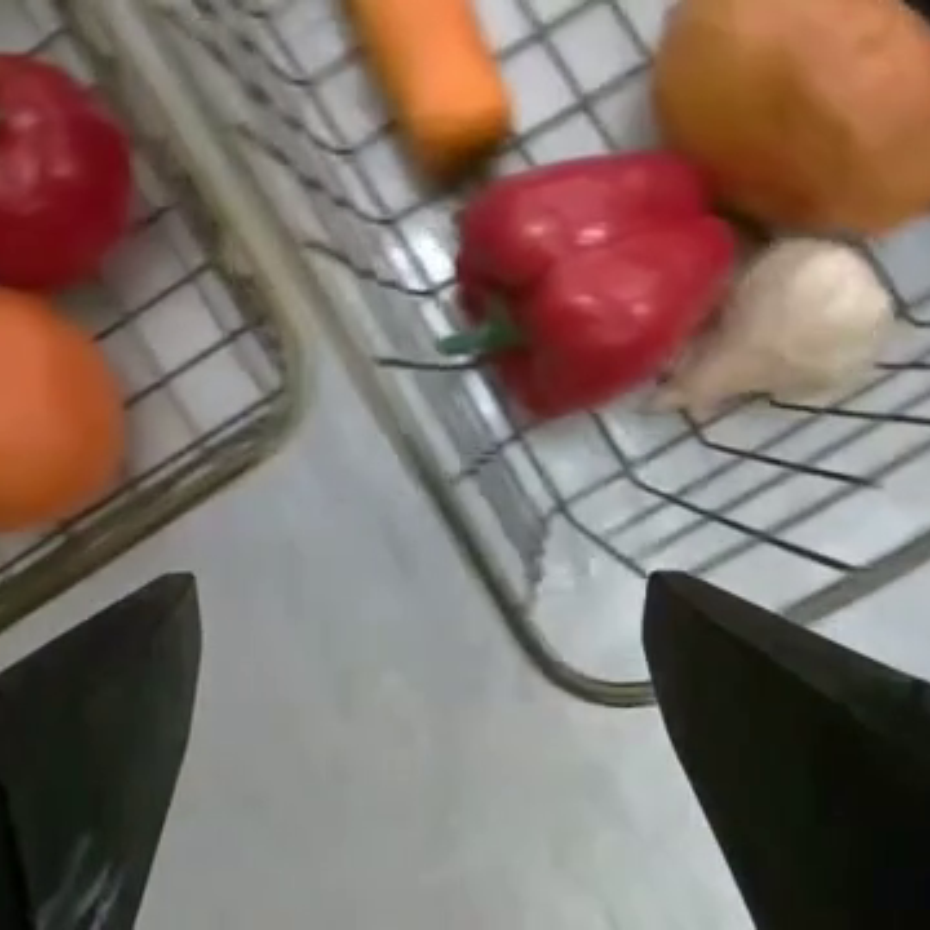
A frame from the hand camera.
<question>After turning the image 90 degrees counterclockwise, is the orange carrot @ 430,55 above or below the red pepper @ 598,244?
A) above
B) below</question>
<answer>B) below</answer>
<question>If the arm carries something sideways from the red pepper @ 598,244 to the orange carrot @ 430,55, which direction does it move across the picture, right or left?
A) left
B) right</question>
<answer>A) left</answer>
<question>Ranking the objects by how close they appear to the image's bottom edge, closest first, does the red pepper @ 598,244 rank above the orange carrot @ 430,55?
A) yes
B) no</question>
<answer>A) yes</answer>
